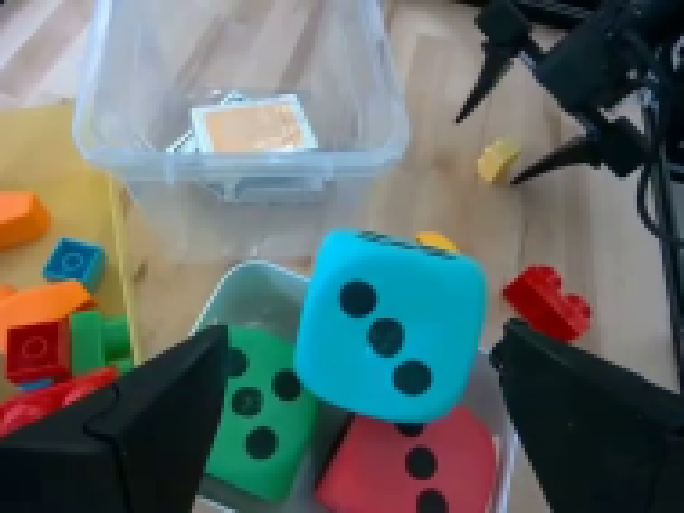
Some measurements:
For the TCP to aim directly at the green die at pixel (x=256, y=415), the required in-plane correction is 4 cm to the left and 11 cm down.
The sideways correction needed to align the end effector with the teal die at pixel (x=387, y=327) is 2 cm to the right.
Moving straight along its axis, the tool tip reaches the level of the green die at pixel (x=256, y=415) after 11 cm.
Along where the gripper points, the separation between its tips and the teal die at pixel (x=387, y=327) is 9 cm.
